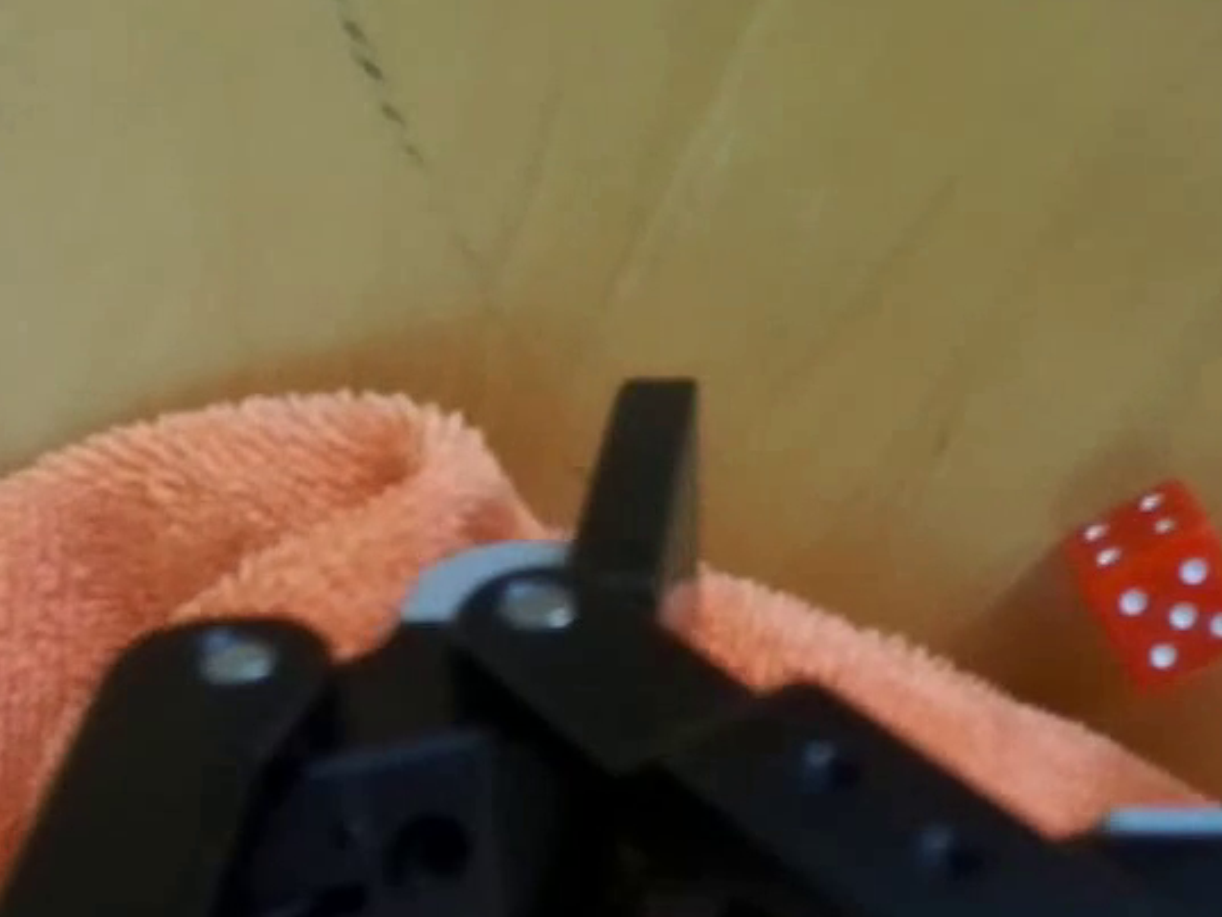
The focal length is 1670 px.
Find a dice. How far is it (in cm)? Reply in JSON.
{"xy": [1148, 558], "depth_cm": 19.3}
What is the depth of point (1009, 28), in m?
0.181
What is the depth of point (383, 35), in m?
0.179
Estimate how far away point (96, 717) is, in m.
0.101
